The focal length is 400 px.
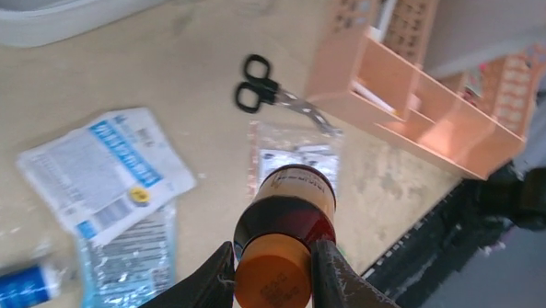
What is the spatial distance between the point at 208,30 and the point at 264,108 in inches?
3.85

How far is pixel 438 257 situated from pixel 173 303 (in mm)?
584

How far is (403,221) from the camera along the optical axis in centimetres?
55.7

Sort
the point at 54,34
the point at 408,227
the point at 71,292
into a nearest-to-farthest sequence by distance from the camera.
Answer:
1. the point at 54,34
2. the point at 71,292
3. the point at 408,227

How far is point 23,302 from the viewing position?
1.031 feet

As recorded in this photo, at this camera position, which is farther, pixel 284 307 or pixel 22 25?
pixel 22 25

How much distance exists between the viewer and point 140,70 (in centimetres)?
38.5

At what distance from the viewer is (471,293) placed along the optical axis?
0.630 meters

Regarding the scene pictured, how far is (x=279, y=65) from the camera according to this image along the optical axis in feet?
1.494

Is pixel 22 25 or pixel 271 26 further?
pixel 271 26

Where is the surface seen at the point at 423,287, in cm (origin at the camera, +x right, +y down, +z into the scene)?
(22.6, 20.1, 56.7)

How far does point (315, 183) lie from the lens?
193 mm

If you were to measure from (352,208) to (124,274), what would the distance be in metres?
0.284

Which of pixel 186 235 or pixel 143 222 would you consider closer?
pixel 143 222

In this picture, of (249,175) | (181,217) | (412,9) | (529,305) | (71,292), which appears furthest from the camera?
(529,305)

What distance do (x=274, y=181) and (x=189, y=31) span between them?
26.8 cm

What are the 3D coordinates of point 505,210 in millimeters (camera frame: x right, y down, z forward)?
(351, 84, 567)

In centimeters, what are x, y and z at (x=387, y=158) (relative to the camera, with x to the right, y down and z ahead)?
(15.9, 0.7, 53.9)

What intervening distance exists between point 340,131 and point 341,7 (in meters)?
0.144

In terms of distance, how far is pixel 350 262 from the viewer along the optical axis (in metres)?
0.511

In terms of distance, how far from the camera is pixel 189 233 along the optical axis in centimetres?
40.7

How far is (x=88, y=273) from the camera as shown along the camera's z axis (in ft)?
1.146

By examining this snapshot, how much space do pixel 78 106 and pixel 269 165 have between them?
19.4cm
